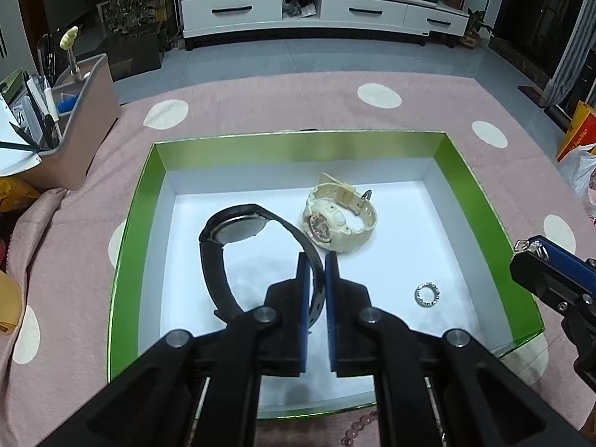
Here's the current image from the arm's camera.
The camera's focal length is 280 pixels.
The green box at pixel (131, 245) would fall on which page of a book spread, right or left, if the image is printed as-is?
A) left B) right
A)
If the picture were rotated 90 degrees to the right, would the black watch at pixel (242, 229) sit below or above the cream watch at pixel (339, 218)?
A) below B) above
B)
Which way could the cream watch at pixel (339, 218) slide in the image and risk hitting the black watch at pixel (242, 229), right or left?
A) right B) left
B)
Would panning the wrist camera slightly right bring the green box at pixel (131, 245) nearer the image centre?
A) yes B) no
B)
